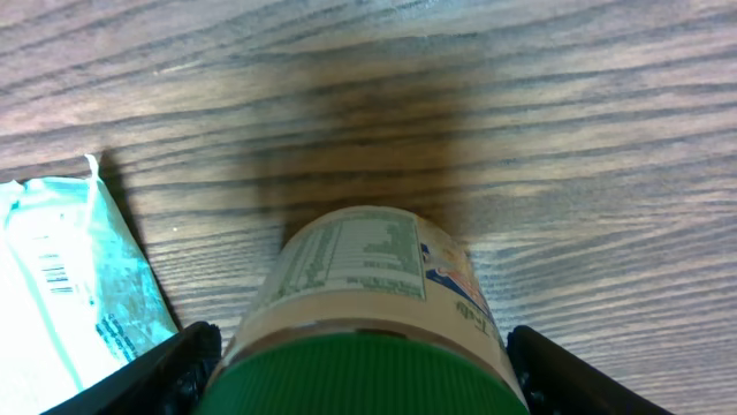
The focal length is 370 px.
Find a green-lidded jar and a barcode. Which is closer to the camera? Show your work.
Green-lidded jar: at (366, 338), depth ≈ 6.0 cm
Barcode: at (52, 269), depth ≈ 11.1 cm
Depths: 6.0 < 11.1
Closer: green-lidded jar
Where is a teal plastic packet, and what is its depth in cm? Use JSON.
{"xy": [85, 317], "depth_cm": 11.3}
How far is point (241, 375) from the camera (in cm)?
6.0
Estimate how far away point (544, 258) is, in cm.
12.1
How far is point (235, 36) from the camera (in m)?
0.103
